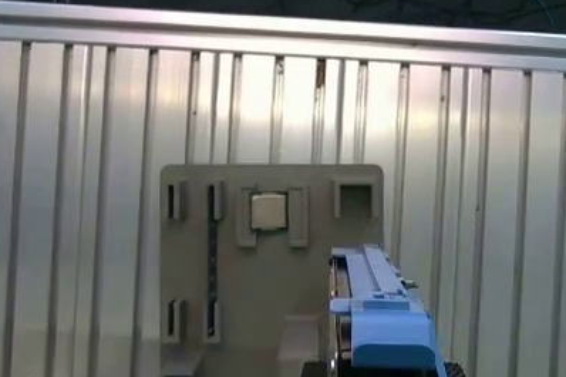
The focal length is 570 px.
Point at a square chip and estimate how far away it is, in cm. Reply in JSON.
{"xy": [268, 211], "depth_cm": 51.7}
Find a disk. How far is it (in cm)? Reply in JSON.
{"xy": [381, 312], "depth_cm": 13.4}
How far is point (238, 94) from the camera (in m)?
0.539
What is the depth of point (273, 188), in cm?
52.4
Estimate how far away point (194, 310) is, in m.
0.523
